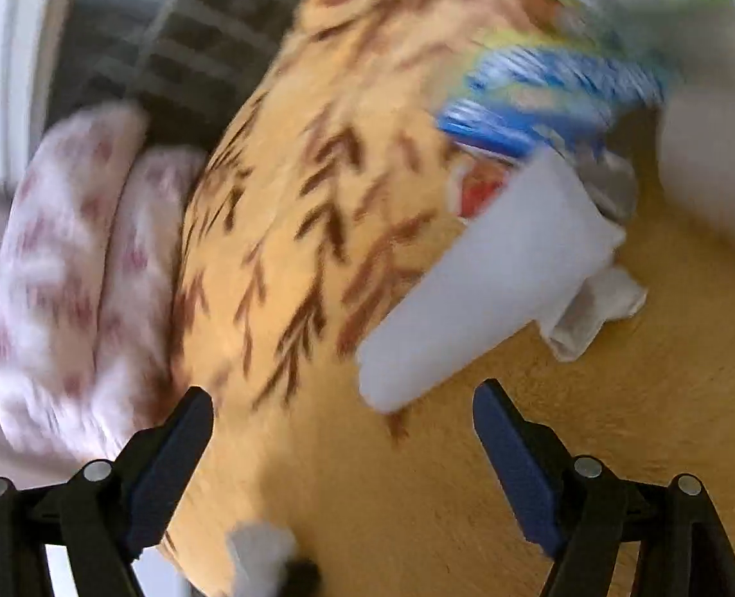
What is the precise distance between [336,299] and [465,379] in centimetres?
11.4

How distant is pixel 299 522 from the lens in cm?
18.7

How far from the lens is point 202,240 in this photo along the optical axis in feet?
1.53

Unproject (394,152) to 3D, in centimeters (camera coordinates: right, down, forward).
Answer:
(1.7, -9.1, 23.6)

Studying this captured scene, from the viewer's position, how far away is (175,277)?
0.55 meters

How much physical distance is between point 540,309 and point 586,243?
25 mm

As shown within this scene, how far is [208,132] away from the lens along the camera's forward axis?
0.82 metres

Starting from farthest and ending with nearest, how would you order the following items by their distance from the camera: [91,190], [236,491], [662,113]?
[91,190] > [236,491] > [662,113]

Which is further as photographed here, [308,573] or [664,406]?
[308,573]

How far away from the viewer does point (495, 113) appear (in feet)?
0.41

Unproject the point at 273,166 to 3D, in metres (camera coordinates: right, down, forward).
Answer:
(-0.096, -0.136, 0.384)

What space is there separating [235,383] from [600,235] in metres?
0.30

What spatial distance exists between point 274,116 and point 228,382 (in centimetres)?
30.7

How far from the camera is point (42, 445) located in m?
0.51

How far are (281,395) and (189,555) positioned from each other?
0.19 m

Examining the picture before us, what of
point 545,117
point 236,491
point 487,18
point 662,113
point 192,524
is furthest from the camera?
point 192,524

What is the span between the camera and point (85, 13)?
459mm

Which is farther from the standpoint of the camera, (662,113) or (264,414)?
(264,414)

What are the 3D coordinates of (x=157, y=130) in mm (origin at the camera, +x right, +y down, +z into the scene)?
(-500, -403, 793)

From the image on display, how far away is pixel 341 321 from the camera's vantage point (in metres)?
0.24

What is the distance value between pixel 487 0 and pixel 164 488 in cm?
29.8

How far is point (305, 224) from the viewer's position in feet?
0.94

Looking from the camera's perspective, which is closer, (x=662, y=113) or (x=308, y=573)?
(x=662, y=113)
